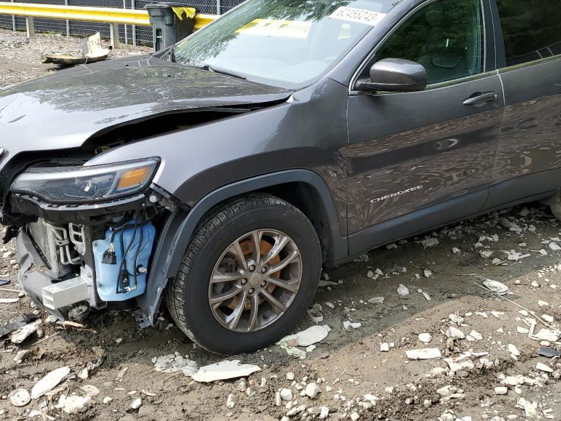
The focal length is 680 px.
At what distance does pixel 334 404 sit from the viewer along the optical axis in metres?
3.21

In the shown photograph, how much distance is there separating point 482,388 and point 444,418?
0.33 meters

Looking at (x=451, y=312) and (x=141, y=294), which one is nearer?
(x=141, y=294)

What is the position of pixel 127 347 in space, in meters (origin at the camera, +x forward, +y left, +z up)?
(3.64, 0.79, -0.71)

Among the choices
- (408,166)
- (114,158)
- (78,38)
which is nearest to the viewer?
(114,158)

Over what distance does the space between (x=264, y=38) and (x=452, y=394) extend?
233cm

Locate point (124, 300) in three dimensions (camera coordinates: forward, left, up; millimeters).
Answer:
(3192, 713, -407)

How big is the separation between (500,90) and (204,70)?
71.9 inches

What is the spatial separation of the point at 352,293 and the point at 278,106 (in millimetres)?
1363

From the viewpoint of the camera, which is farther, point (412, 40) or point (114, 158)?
point (412, 40)

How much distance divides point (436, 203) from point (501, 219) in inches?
58.1

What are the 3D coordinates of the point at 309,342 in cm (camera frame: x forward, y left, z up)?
(366, -15, -70)

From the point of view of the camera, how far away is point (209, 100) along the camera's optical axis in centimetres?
336

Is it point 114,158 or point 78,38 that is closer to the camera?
point 114,158

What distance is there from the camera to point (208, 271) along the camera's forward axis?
322cm

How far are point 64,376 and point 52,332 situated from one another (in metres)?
0.44

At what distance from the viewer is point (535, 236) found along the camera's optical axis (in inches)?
199

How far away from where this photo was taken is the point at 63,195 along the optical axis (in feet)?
9.87

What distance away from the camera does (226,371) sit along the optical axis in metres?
3.40

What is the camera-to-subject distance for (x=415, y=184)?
3.92 m

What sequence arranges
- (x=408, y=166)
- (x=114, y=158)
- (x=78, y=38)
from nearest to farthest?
(x=114, y=158) → (x=408, y=166) → (x=78, y=38)

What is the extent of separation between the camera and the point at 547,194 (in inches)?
190

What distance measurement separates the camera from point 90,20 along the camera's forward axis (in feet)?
46.6
